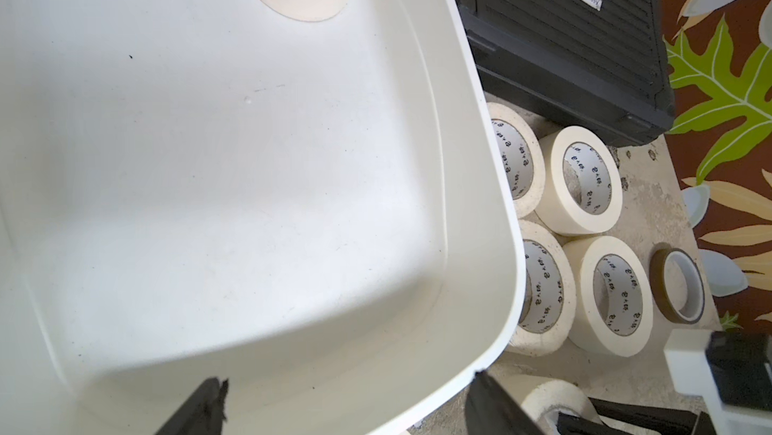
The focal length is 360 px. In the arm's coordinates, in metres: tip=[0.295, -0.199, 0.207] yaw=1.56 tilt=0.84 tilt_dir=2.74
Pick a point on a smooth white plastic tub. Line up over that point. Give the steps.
Smooth white plastic tub: pixel (178, 130)
Spot straight below the gripper: (250, 342)
Error right in the image ≈ -0.066 m
Error up in the image ≈ 0.145 m
Image right, in the arm's axes = (cos(yaw), sin(yaw)) = (cos(1.56), sin(1.56)) = (0.011, 1.000)
Image up, in the arm's axes = (-sin(yaw), cos(yaw)) = (-1.000, 0.011)
Move = error right · image right + error up · image up = -0.066 · (0.011, 1.000) + 0.145 · (-1.000, 0.011) = (-0.146, -0.064) m
New position = tip + move = (0.295, -0.199) + (-0.146, -0.064) = (0.149, -0.263) m
Length of the move = √((-0.146)² + (-0.064)²) = 0.159 m
Lined up before the move (within 0.02 m)? 0.159 ≥ 0.02, so no
